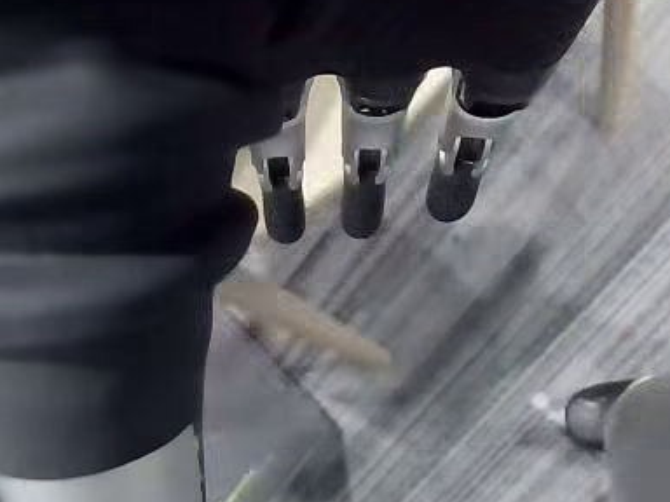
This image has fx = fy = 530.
**Question:** Would you say the spot at column 440, row 162 or the spot at column 546, row 448 is farther from the camera?
**Answer:** spot at column 546, row 448

**Question:** Tell me the distance between the camera and the spot at column 574, row 321. Use metres. Just the number.
**Answer:** 0.573

**Question:** Tell me the distance between the camera and the spot at column 416, row 61. Use metres. Just the number.
**Answer:** 0.077

**Question:** Can you tell how far the spot at column 103, row 250 is from the camera? Use metres. Just the number.
**Answer:** 0.047

**Question:** How far is the spot at column 461, row 150 from the spot at column 416, row 61? Use metres. Just the number.
**Answer:** 0.089

**Question:** Say the depth of the spot at column 306, row 288. Use metres. Just the number.
**Answer:** 0.685

**Question:** For this image, determine the depth of the spot at column 461, row 150. Use metres. Just the number.
**Answer:** 0.162

